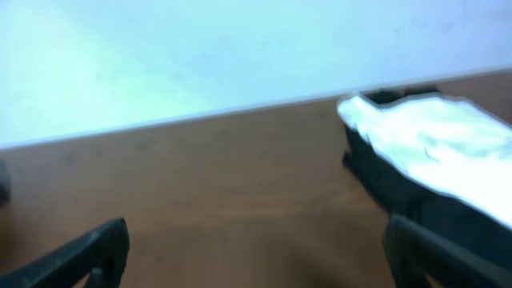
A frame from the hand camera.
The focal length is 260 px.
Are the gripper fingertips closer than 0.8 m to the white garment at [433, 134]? yes
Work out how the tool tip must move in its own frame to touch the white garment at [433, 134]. right 0.286 m, down 0.088 m and forward 0.311 m
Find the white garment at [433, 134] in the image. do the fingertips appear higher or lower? lower
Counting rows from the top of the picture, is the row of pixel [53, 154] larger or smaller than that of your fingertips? smaller
